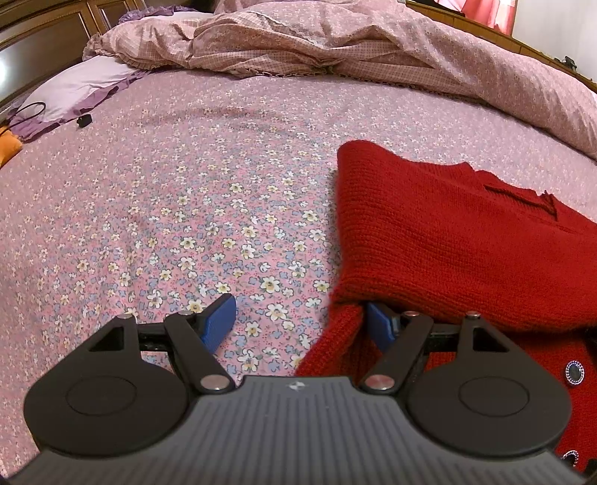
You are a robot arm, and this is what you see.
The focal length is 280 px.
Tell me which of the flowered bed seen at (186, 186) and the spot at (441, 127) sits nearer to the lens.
the flowered bed seen at (186, 186)

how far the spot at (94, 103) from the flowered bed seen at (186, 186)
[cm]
47.0 cm

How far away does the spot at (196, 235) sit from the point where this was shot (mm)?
198 mm

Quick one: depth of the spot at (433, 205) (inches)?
7.0 in

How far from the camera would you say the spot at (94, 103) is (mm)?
443 mm

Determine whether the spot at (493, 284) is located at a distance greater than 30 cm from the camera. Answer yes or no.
no

